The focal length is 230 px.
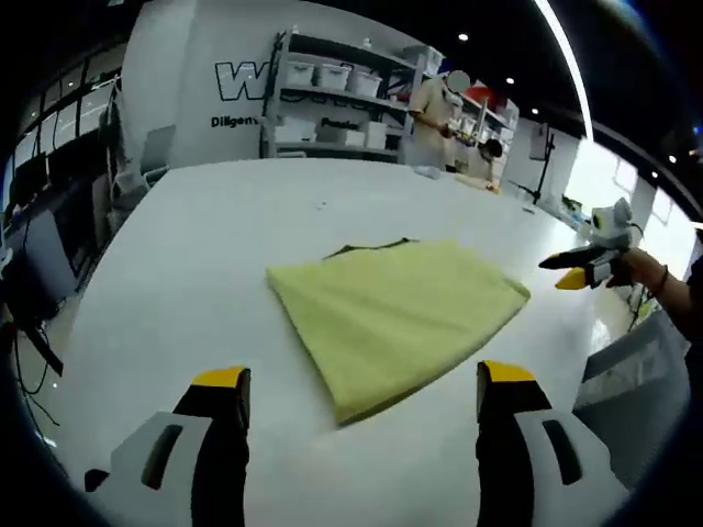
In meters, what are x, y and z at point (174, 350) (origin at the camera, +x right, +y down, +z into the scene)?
(-0.176, 0.084, 0.161)

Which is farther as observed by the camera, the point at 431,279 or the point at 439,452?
the point at 431,279

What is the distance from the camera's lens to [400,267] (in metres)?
0.335

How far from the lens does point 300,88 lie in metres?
1.528

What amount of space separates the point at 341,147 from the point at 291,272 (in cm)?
218.0

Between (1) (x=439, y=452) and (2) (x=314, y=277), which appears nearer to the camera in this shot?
(1) (x=439, y=452)

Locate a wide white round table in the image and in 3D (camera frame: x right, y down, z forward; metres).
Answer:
(199, 253), at (-0.234, -0.016, 0.290)

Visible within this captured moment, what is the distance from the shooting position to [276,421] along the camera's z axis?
0.141 meters

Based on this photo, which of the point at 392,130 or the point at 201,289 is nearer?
the point at 201,289

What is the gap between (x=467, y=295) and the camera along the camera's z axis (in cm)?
30.8

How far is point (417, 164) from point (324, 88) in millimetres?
1153

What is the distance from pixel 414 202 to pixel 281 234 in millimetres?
424

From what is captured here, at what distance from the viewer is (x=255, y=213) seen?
42.1 centimetres

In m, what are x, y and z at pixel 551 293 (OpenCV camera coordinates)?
(0.413, 0.064, 0.362)

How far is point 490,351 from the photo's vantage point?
22.9cm

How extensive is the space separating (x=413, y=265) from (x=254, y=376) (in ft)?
0.868

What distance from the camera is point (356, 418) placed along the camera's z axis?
0.155m

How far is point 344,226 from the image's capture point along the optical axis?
1.412 ft
